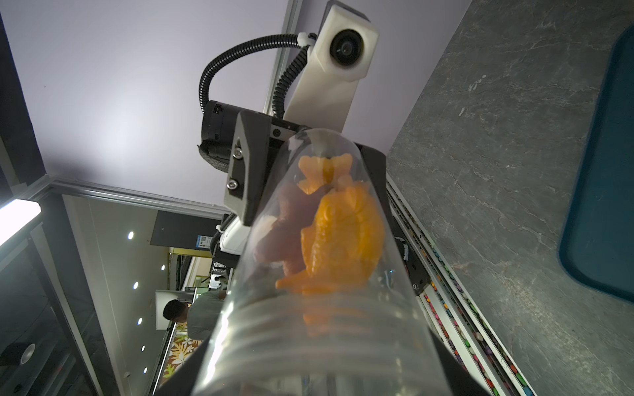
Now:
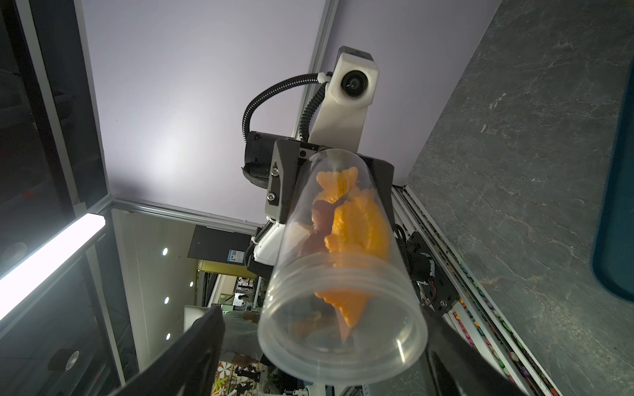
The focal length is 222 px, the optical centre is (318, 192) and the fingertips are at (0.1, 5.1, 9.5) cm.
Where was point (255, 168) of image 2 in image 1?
[215, 147]
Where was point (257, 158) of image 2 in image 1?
[218, 135]
